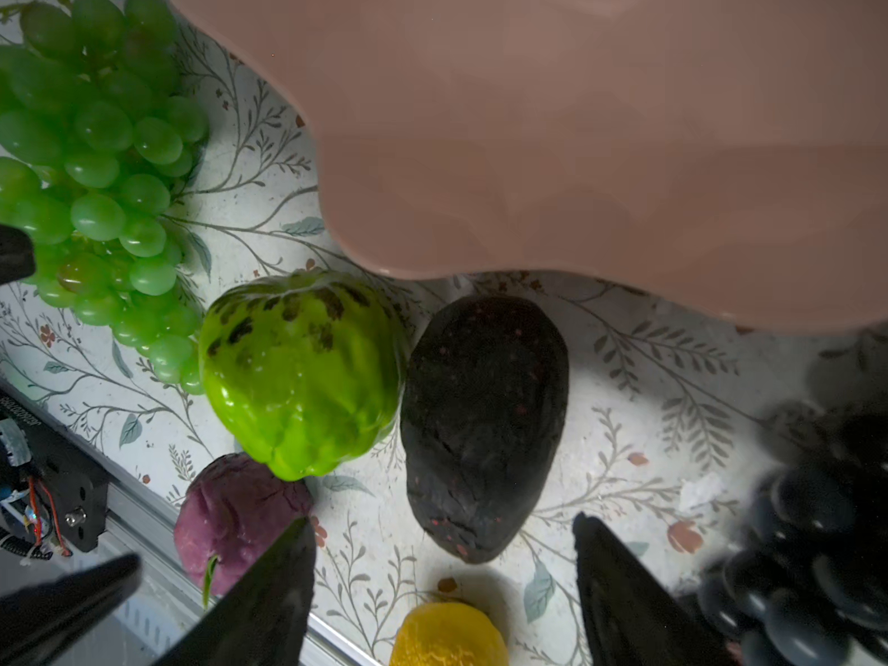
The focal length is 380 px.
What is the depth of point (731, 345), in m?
0.129
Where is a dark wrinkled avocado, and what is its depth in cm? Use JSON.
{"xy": [488, 367], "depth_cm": 10.9}
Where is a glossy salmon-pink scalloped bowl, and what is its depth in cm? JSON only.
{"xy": [749, 155], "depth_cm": 9.7}
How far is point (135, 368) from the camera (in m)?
0.240
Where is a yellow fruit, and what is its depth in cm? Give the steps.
Location: (447, 636)
Edge pixels: (397, 634), (500, 634)
Apparent size = 500 - 397 = 103 px
Actual size: about 4.5 cm
Depth = focal length * actual size / apparent size = 380 * 4.5 / 103 = 16.6 cm
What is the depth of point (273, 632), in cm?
7.6
